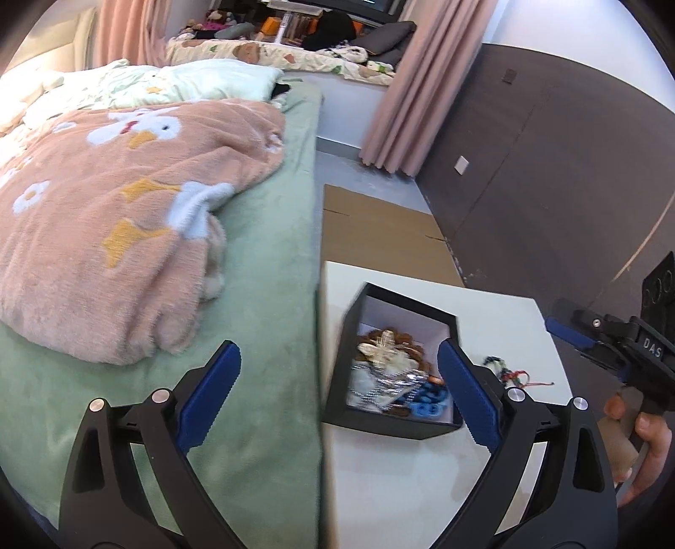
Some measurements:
(1) Locate an open black box with one point.
Solution: 371,425
